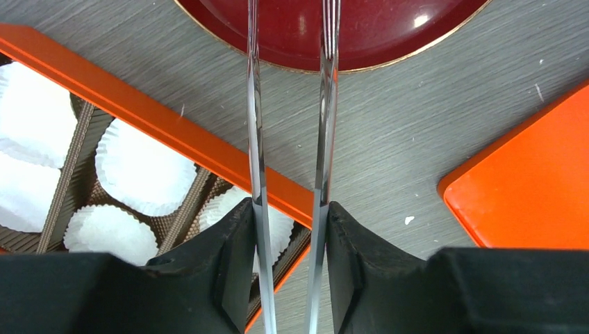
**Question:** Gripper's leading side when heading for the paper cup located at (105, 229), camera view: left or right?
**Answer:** Left

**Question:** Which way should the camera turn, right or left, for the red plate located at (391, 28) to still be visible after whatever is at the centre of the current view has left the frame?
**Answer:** Right

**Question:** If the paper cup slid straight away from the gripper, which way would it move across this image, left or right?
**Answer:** Left

